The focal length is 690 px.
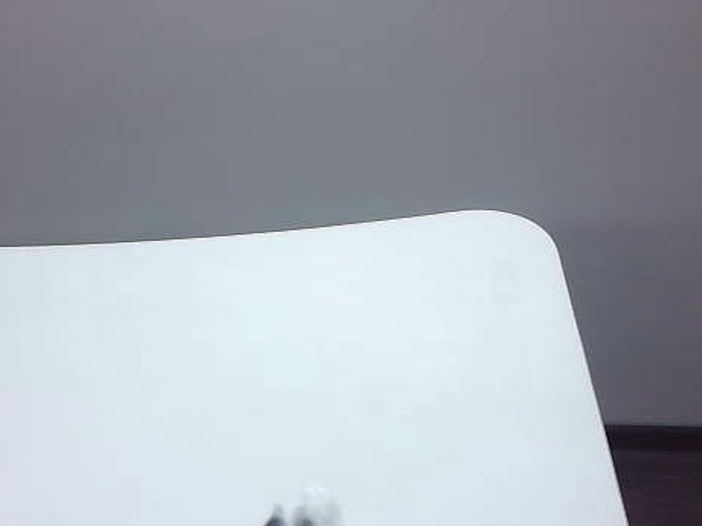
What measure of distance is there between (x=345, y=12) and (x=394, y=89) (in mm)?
96

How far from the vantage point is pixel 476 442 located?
33.5 centimetres

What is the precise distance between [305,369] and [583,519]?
15.9 centimetres

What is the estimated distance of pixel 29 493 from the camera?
0.336 meters

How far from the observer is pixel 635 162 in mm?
777

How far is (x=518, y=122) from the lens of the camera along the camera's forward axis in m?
0.761

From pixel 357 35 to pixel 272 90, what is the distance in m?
0.116

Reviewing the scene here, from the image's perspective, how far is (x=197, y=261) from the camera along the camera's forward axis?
47.4cm

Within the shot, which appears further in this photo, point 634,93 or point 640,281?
point 640,281

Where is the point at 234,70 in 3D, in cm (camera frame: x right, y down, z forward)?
(-12.8, -21.0, 76.1)

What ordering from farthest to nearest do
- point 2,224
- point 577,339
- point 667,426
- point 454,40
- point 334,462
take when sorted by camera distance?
point 667,426 → point 2,224 → point 454,40 → point 577,339 → point 334,462

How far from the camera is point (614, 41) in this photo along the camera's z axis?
2.279ft

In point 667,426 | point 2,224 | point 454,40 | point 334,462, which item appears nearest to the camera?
point 334,462

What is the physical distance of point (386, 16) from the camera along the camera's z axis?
70.3 centimetres

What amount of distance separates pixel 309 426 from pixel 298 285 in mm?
113

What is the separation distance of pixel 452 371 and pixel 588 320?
0.619 meters

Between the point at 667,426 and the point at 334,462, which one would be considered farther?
the point at 667,426

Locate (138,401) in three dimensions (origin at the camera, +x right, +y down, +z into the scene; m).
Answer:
(-0.116, 0.075, 0.377)

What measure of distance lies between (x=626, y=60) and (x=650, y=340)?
1.355 feet

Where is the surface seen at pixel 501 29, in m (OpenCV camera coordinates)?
(0.150, -0.234, 0.699)

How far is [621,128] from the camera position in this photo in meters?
0.753

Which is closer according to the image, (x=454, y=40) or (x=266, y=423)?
(x=266, y=423)

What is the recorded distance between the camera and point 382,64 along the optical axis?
2.418 ft
